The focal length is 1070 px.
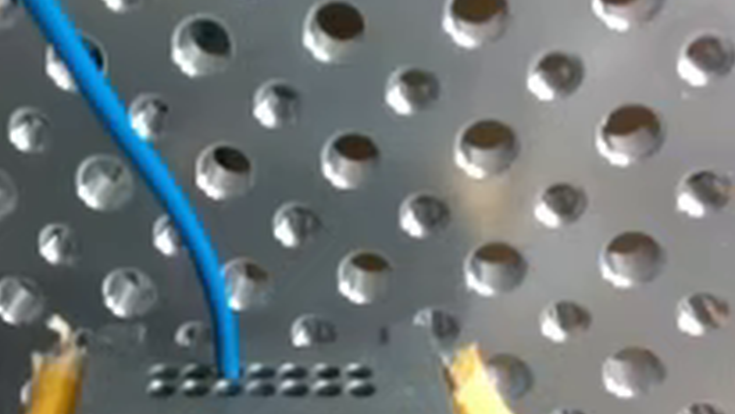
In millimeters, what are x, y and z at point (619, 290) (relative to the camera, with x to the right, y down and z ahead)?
(39, 13, 172)

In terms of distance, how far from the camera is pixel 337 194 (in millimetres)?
167

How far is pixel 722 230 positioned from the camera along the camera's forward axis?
16.7cm

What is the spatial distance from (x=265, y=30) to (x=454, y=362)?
0.06 m

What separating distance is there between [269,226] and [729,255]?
6.9cm

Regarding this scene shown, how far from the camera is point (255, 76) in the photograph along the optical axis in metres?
0.16

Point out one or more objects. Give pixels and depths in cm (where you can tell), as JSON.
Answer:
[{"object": "grey connector", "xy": [269, 412], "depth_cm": 11.3}, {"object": "blue cable", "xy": [90, 91]}]

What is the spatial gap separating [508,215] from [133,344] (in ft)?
0.22

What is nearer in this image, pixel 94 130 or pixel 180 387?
pixel 180 387

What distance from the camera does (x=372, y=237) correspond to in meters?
0.17

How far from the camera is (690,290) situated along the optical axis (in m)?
0.17

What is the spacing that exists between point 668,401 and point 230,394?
8.9 centimetres

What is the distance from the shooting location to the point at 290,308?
0.578ft

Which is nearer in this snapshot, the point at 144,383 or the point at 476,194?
the point at 144,383

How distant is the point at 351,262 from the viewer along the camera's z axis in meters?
0.18

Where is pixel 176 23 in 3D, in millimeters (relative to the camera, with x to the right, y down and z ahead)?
(-28, -27, 158)

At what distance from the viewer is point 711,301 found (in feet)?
0.58
